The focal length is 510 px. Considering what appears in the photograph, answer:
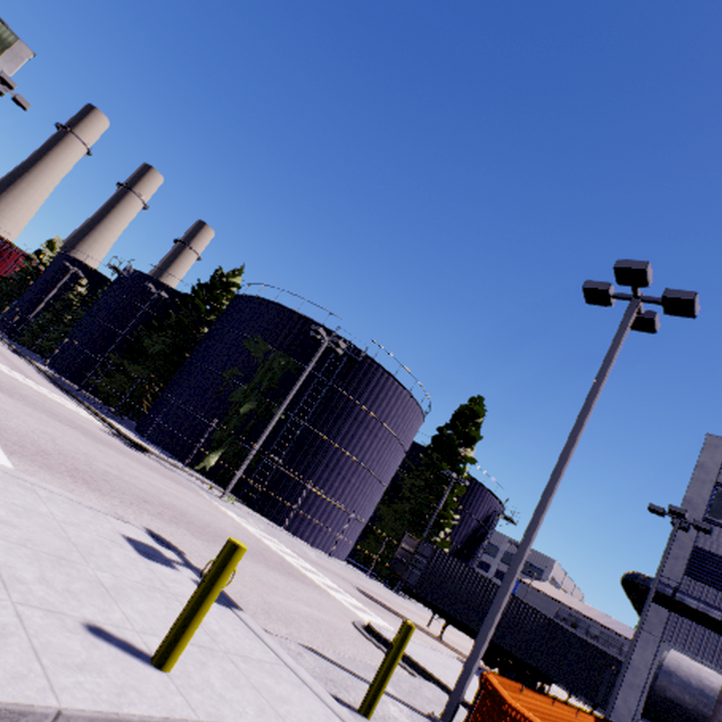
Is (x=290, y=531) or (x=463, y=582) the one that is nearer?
(x=463, y=582)

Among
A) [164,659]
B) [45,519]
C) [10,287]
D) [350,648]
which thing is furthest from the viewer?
[10,287]

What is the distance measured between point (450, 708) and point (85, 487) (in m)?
8.34

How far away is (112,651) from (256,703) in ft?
5.21

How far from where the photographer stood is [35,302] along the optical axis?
62283 millimetres

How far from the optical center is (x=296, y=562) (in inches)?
812

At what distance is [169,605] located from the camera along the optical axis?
242 inches

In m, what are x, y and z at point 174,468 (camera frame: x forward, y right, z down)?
(25.93, -9.51, 5.45)

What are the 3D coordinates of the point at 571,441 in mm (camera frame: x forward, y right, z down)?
(10857, 4472, 1704)

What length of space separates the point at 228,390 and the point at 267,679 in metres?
28.3

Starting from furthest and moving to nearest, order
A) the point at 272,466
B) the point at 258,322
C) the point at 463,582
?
the point at 258,322 → the point at 272,466 → the point at 463,582

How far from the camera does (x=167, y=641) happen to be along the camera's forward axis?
4.53 meters

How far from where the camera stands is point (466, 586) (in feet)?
83.8

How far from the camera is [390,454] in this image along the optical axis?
120ft

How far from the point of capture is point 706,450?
25228 mm

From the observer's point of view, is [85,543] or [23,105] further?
[23,105]

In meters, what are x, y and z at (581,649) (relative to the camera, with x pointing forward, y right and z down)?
(26.24, 11.23, 14.72)

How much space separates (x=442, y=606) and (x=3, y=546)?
78.0ft

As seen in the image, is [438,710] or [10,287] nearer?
[438,710]

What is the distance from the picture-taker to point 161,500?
15.0m

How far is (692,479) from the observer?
2485 cm

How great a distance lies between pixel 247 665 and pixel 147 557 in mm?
2541

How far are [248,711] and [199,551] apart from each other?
735 cm
